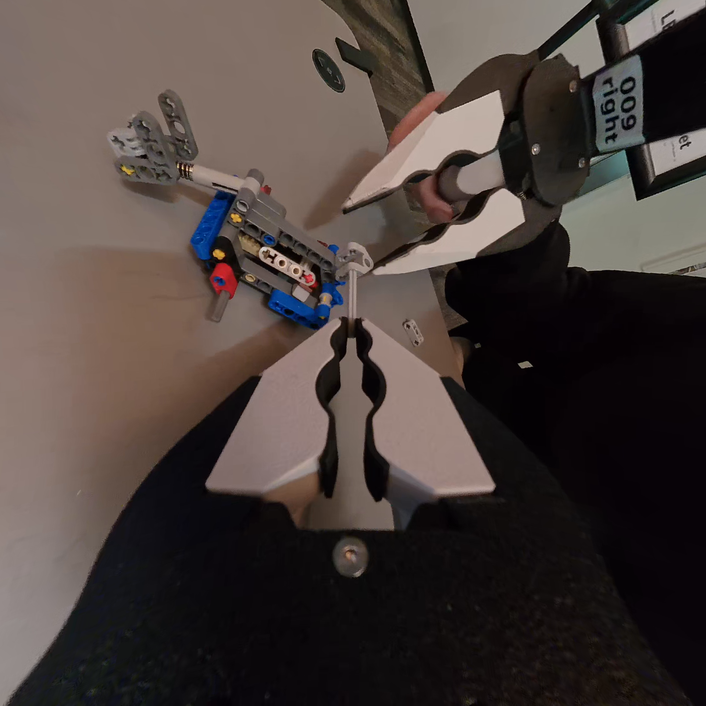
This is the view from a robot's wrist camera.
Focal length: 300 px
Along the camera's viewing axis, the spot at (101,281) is 4.7 inches out.
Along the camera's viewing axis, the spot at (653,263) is 123.8 inches out.
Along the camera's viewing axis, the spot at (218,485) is 2.6 inches out.
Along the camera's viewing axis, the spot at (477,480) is 2.6 inches out.
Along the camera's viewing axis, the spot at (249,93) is 7.5 inches out.
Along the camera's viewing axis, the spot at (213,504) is 2.4 inches out.
